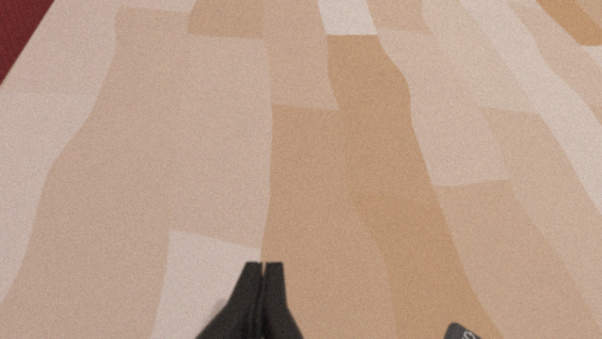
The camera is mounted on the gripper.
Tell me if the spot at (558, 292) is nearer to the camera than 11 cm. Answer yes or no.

No

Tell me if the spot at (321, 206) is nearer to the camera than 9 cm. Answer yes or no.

No

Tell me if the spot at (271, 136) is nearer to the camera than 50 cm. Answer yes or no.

Yes

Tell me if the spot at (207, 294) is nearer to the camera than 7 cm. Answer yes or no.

No

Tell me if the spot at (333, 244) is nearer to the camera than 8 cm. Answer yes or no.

No

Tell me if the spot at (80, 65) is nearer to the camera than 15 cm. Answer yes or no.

No

